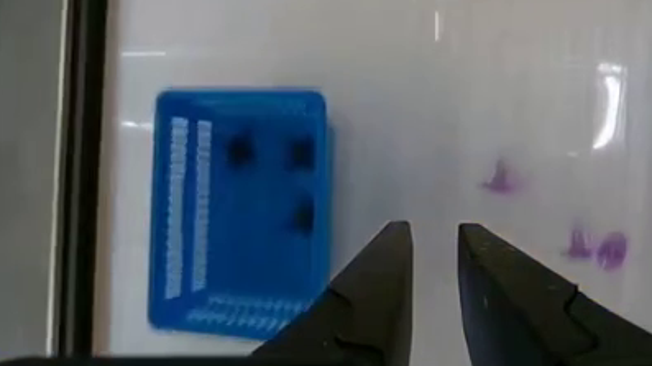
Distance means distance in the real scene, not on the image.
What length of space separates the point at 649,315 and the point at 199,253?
29.9 cm

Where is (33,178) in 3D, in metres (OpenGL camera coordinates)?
(-0.776, 0.016, -1.517)

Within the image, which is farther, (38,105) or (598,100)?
(38,105)

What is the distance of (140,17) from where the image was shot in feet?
1.37

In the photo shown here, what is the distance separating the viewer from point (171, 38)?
410 millimetres

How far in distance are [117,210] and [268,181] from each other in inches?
5.13

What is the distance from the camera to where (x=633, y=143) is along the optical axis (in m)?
0.31

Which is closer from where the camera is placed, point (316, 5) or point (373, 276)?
point (373, 276)

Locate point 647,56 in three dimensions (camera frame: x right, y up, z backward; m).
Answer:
(0.199, 0.078, -0.304)

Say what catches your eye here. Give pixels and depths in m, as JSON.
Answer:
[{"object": "blue basket", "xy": [238, 212], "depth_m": 0.390}]

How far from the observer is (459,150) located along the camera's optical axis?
1.129 ft

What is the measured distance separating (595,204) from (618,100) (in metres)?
0.07

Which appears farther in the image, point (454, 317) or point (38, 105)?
point (38, 105)

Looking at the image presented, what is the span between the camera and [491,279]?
0.08 metres

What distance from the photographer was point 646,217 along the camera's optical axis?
30.8 centimetres

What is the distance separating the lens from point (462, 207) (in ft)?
1.13

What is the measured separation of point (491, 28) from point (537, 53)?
3.4 cm

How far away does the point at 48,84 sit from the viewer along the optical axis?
1.49 metres
